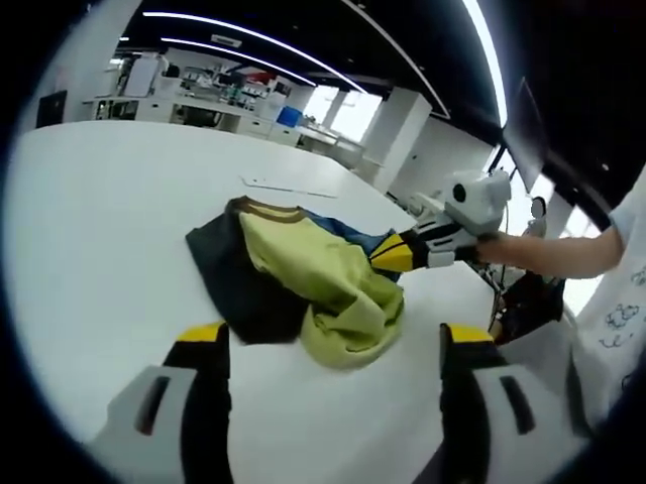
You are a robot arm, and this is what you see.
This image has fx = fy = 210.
what's the real distance the spot at pixel (379, 167) to the spot at pixel (323, 141)
1. 3.2 feet
2. 7.0 feet
3. 10.4 feet
4. 4.8 feet
Answer: 4.
How far does the camera sit from the spot at pixel (323, 141)?
1. 4.7 feet
2. 9.6 feet
Answer: 2.
I'm trying to figure out how much farther back the spot at pixel (486, 159) is than the spot at pixel (295, 172). Any idea?
1. 10.1 feet
2. 33.8 feet
3. 18.4 feet
Answer: 1.
Let me know the depth of the spot at pixel (217, 109).
1. 8.2 feet
2. 5.8 feet
Answer: 2.
